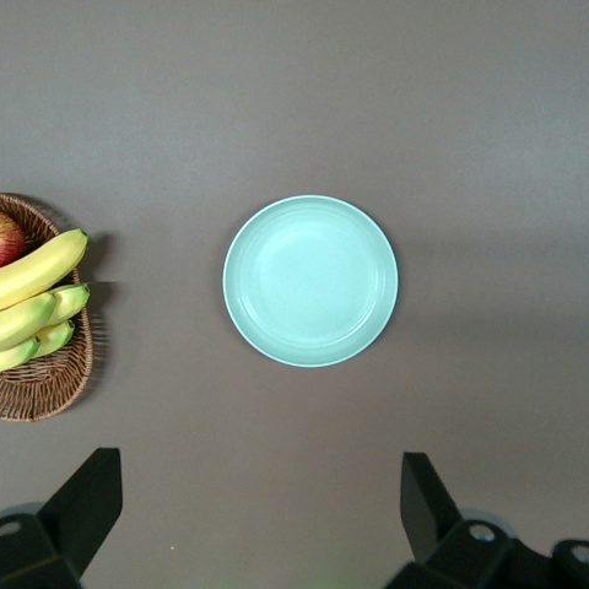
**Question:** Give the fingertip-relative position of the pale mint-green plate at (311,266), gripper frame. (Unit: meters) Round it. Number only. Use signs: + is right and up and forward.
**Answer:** 0.03, 0.07, 0.40

